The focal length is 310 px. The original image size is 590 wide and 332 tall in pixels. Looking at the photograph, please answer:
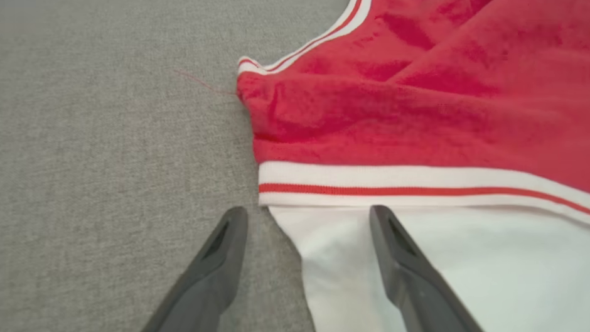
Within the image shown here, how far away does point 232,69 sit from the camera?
170 millimetres

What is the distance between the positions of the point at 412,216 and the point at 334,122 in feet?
0.167

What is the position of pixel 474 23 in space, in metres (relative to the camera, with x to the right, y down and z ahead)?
(0.099, -0.079, 0.168)

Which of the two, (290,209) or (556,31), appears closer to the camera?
(290,209)

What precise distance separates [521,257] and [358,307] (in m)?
0.067

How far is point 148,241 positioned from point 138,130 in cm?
5.6

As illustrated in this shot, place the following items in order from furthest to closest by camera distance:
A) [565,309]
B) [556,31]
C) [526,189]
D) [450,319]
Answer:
[556,31] → [526,189] → [565,309] → [450,319]

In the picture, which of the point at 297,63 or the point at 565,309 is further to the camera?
the point at 297,63

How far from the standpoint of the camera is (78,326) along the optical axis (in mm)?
92

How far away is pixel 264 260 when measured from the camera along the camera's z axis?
0.346ft

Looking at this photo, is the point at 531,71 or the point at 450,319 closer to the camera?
the point at 450,319

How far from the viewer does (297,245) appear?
0.106 metres

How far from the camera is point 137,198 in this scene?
119 millimetres

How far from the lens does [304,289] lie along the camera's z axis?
100 millimetres

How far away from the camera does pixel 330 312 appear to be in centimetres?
9.5

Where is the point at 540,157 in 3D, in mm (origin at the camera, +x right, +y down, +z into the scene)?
(113, -4, 133)

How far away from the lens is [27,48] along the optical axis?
18.4 centimetres

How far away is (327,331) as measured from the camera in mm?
91

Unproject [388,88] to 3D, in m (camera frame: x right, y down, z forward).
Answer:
(0.040, -0.033, 0.132)

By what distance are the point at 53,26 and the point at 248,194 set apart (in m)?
0.181

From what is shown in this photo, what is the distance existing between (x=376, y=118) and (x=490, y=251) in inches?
2.76

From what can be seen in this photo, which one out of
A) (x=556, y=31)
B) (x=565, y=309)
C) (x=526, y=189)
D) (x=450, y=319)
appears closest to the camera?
(x=450, y=319)

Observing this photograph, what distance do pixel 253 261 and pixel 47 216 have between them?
0.077m
